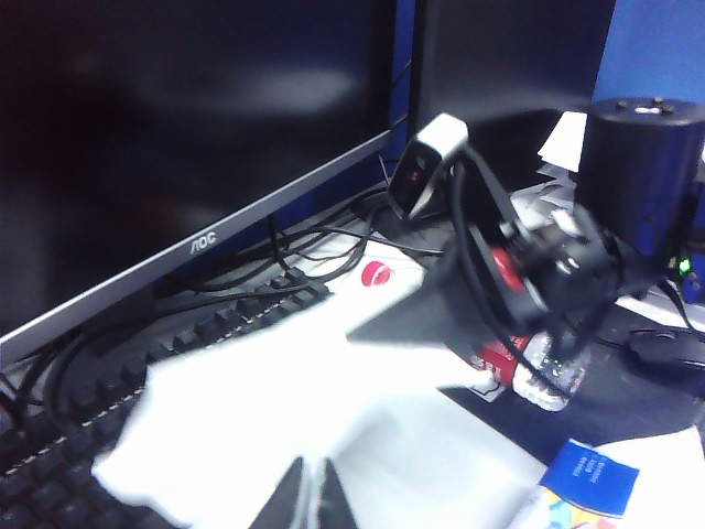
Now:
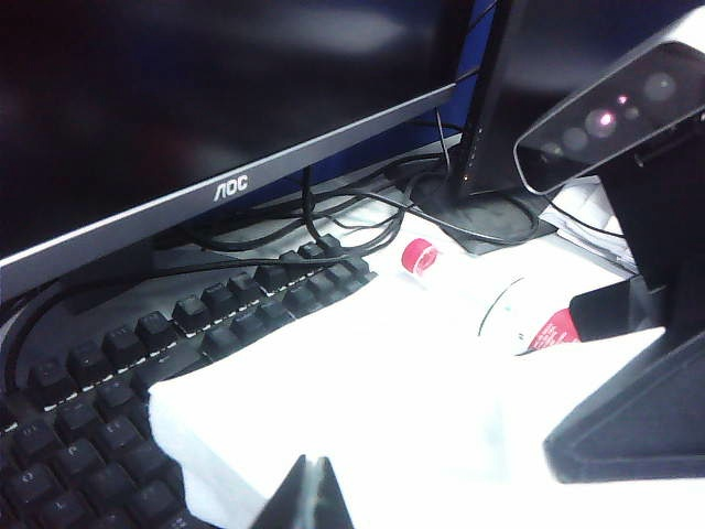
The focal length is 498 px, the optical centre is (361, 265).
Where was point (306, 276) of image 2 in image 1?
[279, 303]
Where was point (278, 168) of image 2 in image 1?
[239, 222]
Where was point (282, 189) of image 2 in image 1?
[261, 234]
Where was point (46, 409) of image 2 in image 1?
[84, 425]
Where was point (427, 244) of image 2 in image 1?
[381, 264]
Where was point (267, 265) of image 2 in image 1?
[244, 297]
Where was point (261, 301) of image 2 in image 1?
[242, 327]
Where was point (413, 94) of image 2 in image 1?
[350, 145]
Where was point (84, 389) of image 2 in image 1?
[110, 408]
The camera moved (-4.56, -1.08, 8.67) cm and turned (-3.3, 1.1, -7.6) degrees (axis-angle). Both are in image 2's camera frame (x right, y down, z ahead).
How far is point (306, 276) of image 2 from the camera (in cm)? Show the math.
Same point in image 1: (279, 303)
Lens distortion: small
Without the rotation = (279, 303) rotated by (3.3, -1.1, 7.6) degrees = (267, 263)
Disparity in x = 267 - 306 = -39 px
Pixels from centre = 267 - 361 = -94 px
Depth = (focal length * move right - pixels from centre * move ahead) / disparity = (498 * (-4.56) - (-94) * 8.67) / (-39) = (-2270.88 - (-814.98)) / (-39) = -1455.9 / (-39) = 37.3 cm
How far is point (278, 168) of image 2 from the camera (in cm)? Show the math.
Same point in image 1: (239, 222)
Lens distortion: small
Without the rotation = (239, 222) rotated by (3.3, -1.1, 7.6) degrees = (237, 176)
Disparity in x = 237 - 278 = -41 px
Pixels from centre = 237 - 361 = -124 px
Depth = (focal length * move right - pixels from centre * move ahead) / disparity = (498 * (-4.56) - (-124) * 8.67) / (-41) = (-2270.88 - (-1075.08)) / (-41) = -1195.8 / (-41) = 29.2 cm
